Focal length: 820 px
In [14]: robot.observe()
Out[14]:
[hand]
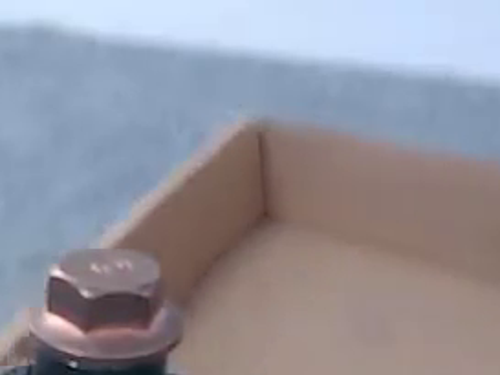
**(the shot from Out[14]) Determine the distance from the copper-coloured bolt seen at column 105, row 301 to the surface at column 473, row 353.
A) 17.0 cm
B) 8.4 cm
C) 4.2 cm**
A) 17.0 cm

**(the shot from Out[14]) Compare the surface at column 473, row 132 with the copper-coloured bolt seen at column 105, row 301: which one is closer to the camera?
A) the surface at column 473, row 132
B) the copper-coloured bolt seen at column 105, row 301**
B) the copper-coloured bolt seen at column 105, row 301

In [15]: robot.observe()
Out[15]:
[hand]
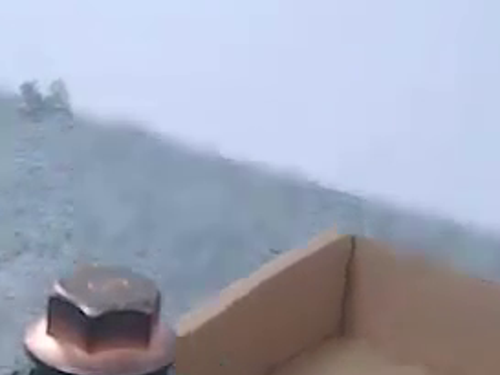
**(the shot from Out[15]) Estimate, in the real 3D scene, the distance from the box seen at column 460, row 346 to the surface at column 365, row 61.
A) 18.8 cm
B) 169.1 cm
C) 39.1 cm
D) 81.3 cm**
A) 18.8 cm

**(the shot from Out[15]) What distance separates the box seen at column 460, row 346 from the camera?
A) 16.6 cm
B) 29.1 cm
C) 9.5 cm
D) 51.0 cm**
B) 29.1 cm

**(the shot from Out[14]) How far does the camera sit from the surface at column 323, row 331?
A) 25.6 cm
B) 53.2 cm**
A) 25.6 cm

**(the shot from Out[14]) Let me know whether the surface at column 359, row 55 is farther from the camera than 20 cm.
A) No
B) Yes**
B) Yes

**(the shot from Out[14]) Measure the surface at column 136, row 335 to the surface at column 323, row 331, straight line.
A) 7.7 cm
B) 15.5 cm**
B) 15.5 cm

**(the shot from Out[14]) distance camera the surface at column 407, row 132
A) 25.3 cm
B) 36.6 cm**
B) 36.6 cm

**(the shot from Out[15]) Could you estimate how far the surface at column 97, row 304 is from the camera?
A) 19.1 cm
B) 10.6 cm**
B) 10.6 cm

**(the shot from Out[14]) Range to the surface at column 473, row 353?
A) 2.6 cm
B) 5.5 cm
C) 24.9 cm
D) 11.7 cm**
C) 24.9 cm

